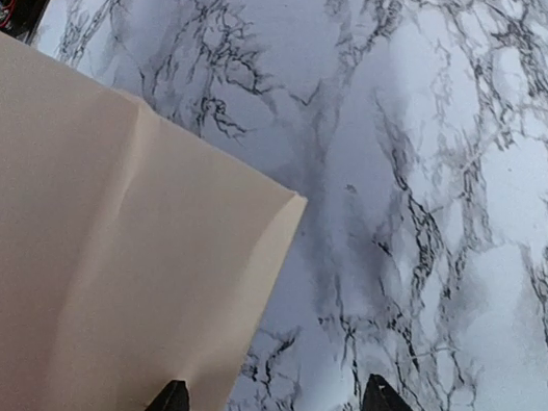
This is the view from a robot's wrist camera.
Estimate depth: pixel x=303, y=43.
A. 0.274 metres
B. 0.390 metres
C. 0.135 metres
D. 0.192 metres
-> D
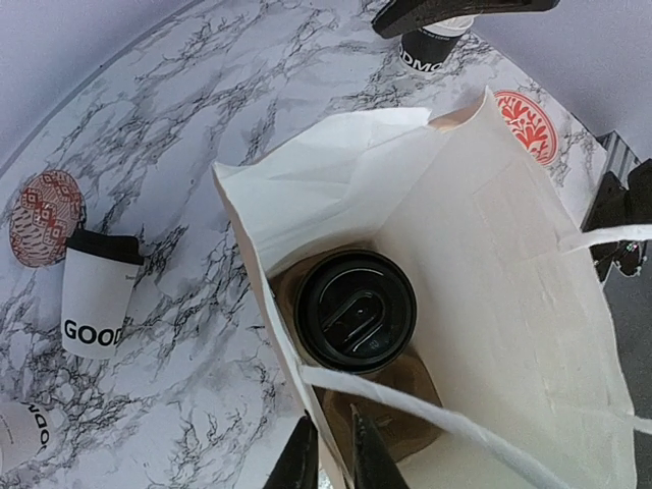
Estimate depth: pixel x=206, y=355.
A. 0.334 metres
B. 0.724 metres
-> A
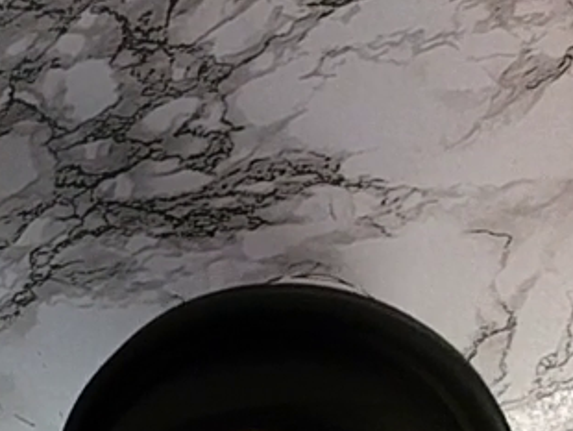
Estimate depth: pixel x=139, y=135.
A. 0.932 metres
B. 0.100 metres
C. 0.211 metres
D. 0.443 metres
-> C
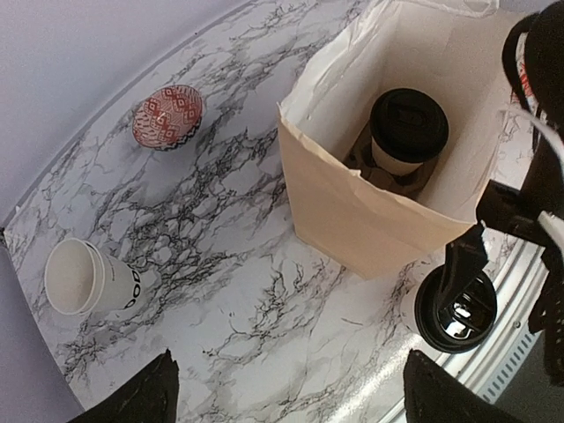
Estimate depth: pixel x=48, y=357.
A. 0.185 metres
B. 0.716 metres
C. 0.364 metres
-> C
